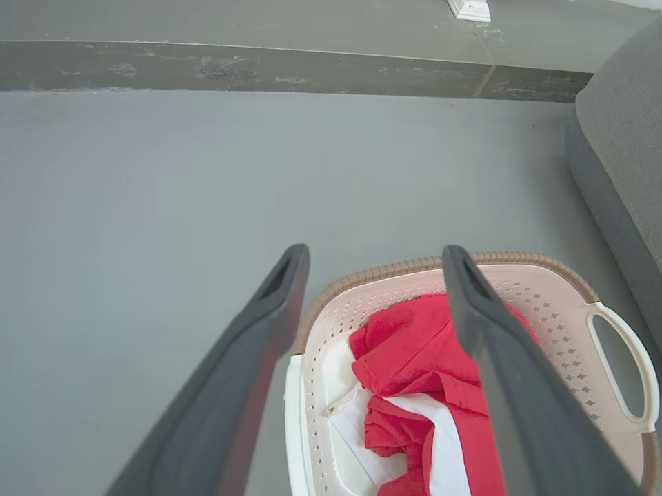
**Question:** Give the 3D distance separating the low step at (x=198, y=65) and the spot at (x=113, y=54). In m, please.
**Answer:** 0.104

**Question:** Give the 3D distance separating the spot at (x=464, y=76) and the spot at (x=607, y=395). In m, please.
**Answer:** 0.502

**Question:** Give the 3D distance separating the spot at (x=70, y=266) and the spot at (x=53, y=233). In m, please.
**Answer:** 0.050

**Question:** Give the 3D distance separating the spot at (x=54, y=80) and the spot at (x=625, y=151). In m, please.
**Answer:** 0.763

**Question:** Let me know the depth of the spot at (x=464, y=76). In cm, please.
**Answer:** 54.2

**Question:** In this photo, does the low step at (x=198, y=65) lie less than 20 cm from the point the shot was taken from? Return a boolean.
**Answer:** False

